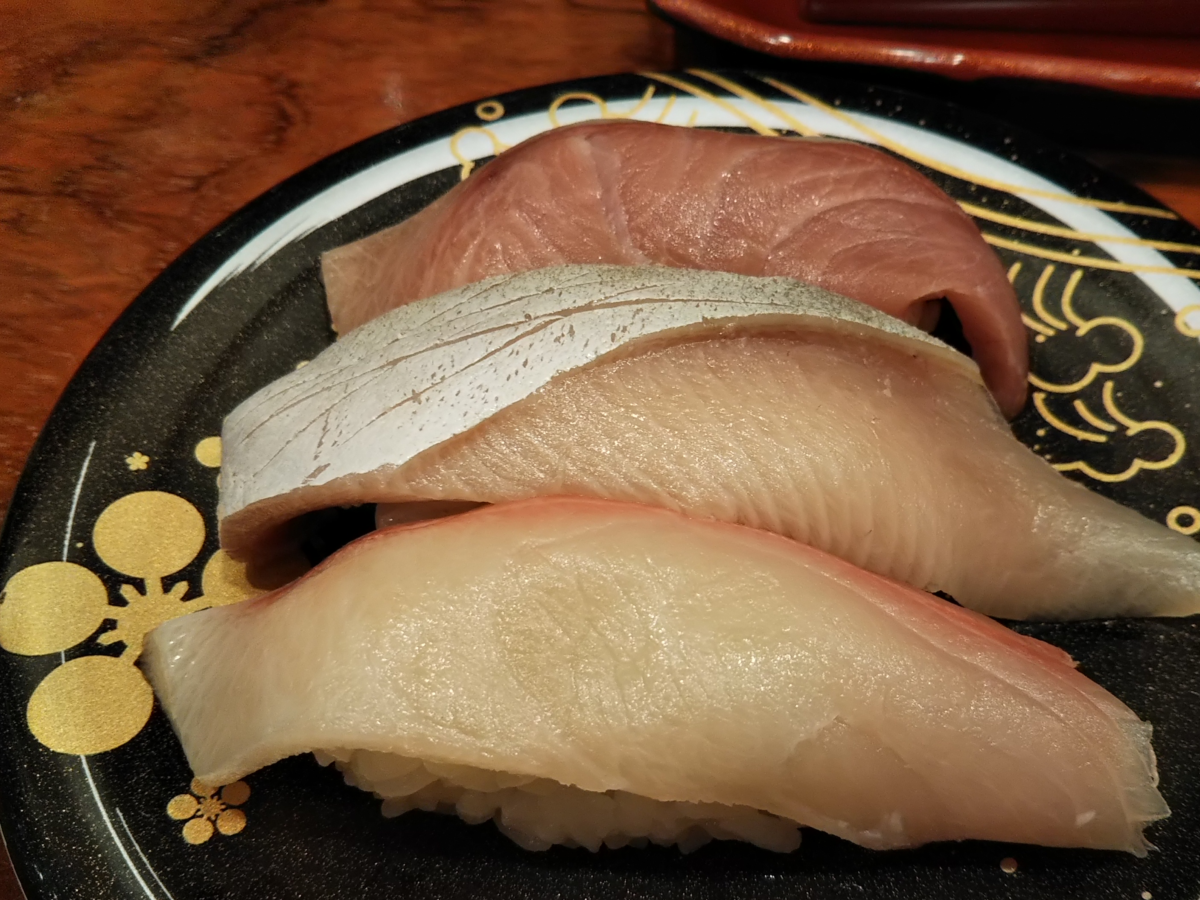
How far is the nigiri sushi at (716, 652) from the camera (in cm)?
11.3
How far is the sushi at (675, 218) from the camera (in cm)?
14.3
